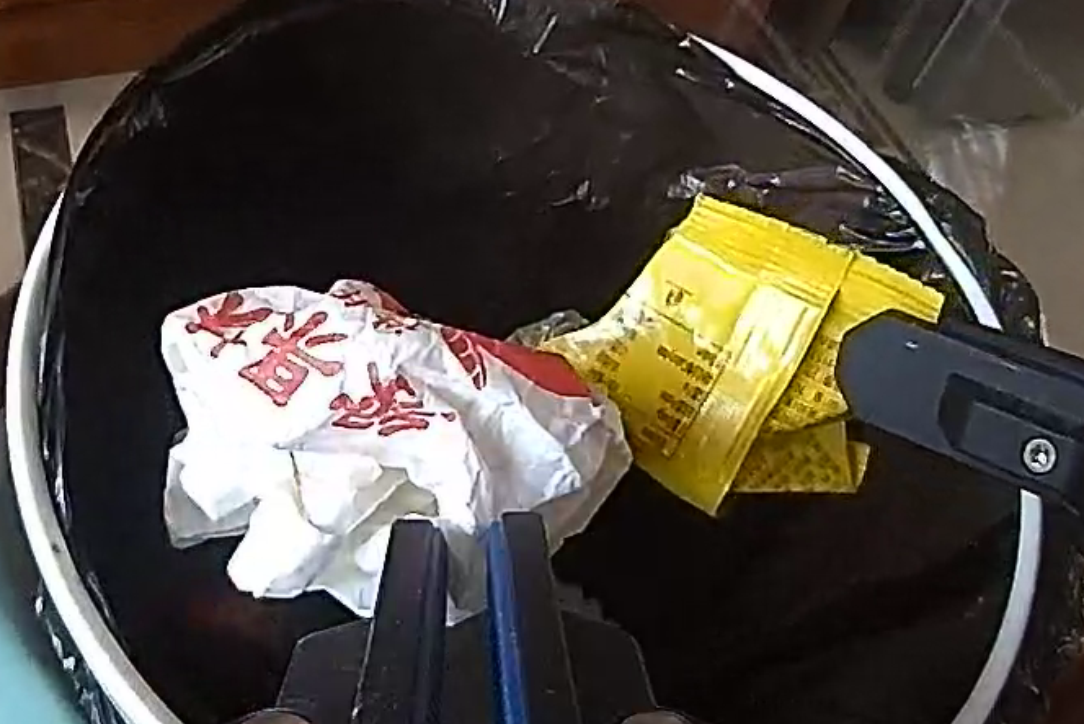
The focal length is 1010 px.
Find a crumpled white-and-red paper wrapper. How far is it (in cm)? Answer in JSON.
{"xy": [373, 435], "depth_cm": 12.1}
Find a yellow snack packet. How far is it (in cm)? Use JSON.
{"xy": [740, 362], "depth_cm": 15.7}
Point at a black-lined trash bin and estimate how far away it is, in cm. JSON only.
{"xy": [830, 157], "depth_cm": 23.7}
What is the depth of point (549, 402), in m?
0.13
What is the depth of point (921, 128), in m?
0.47
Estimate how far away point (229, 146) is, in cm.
20.6
